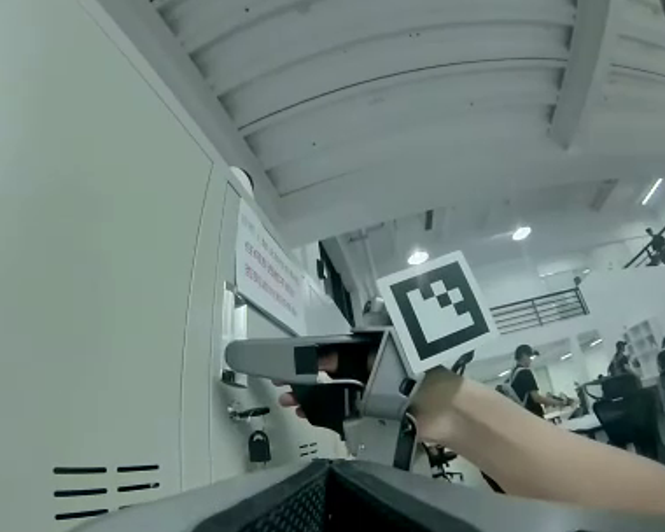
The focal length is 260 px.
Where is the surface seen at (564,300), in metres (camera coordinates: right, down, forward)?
(6.170, 0.580, 5.790)

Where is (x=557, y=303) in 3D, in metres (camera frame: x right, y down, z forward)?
(5.964, 0.689, 5.831)

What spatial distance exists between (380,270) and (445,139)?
15.492 feet

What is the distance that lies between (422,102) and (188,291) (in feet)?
5.099

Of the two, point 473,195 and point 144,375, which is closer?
point 144,375

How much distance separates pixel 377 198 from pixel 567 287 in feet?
23.559

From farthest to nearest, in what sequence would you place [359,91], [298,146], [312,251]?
[312,251], [298,146], [359,91]

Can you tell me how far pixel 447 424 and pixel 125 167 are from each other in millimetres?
312

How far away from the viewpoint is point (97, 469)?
7.9 centimetres

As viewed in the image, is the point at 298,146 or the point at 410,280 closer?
the point at 410,280

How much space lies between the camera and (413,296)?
0.162 m

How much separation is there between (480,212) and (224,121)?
4981mm

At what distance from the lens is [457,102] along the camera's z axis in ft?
4.340

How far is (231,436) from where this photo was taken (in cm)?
18.6

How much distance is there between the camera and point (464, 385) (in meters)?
0.172

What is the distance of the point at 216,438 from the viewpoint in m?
0.169

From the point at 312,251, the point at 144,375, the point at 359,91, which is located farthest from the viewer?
the point at 312,251

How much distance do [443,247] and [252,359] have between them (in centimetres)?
592.6

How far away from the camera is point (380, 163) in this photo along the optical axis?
5.202 ft

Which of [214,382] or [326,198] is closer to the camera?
[214,382]

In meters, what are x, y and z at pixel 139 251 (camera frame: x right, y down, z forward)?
(-0.137, -0.017, 0.167)

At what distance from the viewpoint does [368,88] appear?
4.085ft

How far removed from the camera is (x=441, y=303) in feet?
0.521
